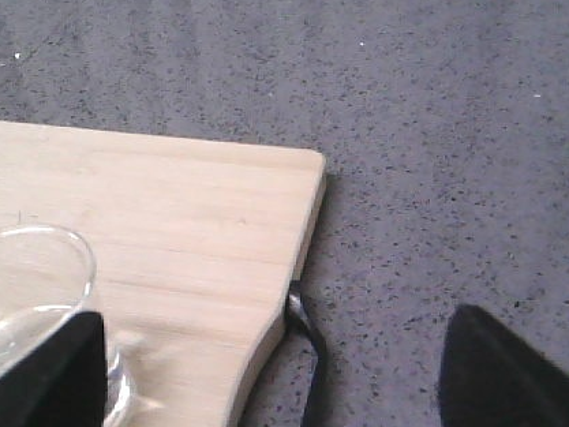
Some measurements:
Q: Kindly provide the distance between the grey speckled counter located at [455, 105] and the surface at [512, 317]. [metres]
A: 0.15 metres
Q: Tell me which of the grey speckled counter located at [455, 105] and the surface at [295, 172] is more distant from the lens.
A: the grey speckled counter located at [455, 105]
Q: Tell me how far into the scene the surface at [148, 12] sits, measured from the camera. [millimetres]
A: 493 millimetres
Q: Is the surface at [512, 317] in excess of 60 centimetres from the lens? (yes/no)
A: no
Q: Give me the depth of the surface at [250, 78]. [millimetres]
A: 413 millimetres
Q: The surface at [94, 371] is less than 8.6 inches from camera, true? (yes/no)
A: yes
